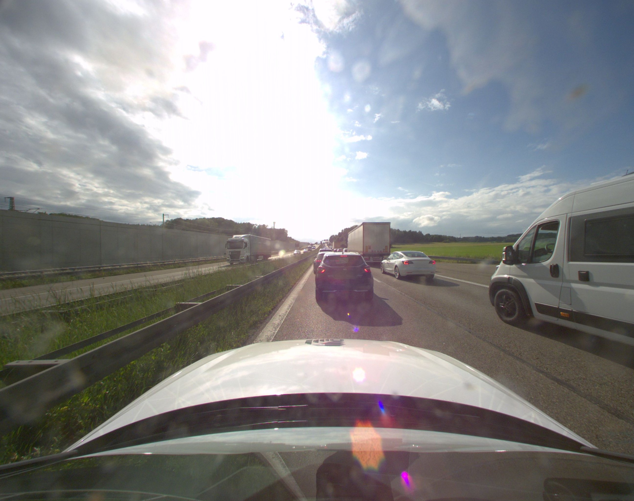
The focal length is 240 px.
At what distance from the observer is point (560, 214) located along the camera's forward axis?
12.3 feet

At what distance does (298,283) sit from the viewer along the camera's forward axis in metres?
10.9

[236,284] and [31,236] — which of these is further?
[31,236]

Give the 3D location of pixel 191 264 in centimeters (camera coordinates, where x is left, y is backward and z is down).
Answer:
(1815, -3321, 211)

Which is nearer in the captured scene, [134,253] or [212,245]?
[134,253]

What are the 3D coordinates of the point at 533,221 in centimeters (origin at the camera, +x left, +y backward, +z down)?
(-382, -427, -48)

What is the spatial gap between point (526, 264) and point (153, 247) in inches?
1622

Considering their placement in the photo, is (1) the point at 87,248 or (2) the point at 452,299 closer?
(2) the point at 452,299

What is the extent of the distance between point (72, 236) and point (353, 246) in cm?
2936

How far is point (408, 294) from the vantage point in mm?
8000

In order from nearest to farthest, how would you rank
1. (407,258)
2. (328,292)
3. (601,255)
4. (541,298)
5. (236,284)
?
1. (601,255)
2. (541,298)
3. (236,284)
4. (328,292)
5. (407,258)

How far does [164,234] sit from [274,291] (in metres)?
37.5

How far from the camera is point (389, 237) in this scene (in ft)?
72.2

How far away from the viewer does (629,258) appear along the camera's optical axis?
9.51ft

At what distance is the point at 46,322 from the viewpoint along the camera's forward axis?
3378 millimetres

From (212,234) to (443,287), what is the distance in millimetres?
52432

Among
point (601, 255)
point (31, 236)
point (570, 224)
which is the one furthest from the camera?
point (31, 236)

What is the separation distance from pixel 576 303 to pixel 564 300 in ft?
0.62

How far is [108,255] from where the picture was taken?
2735 centimetres

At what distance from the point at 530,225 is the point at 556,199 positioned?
0.64 meters

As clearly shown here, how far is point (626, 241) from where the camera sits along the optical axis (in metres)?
3.43

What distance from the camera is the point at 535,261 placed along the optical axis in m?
4.16

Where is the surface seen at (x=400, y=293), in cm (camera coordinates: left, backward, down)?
(-276, -826, 152)
